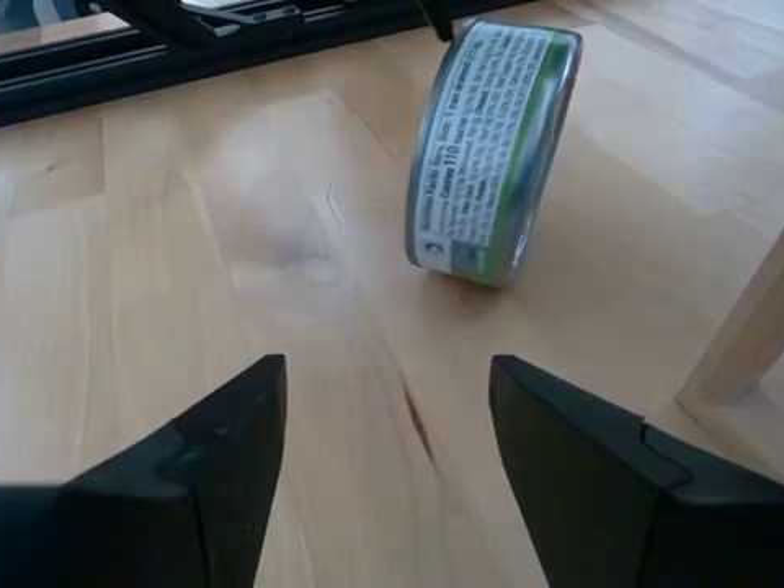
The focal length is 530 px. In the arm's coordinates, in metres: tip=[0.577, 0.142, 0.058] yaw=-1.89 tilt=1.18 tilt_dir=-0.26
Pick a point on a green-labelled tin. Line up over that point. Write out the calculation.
Green-labelled tin: pixel (498, 100)
Spot straight below the gripper: (405, 507)
Error right in the image ~ 0.039 m
Error up in the image ~ 0.085 m
Image right, in the arm's axes = (cos(yaw), sin(yaw)) = (cos(-1.89), sin(-1.89)) = (-0.314, -0.949)
Image up, in the arm's axes = (-sin(yaw), cos(yaw)) = (0.949, -0.314)
Move = error right * image right + error up * image up = 0.039 * (-0.314, -0.949) + 0.085 * (0.949, -0.314) = (0.068, -0.064) m
Goal = tip + move = (0.577, 0.142) + (0.068, -0.064) = (0.645, 0.078) m
Length of the move = sqrt(0.068**2 + (-0.064)**2) = 0.093 m
Already lined up (within 0.02 m)? 0.093 >= 0.02, so no
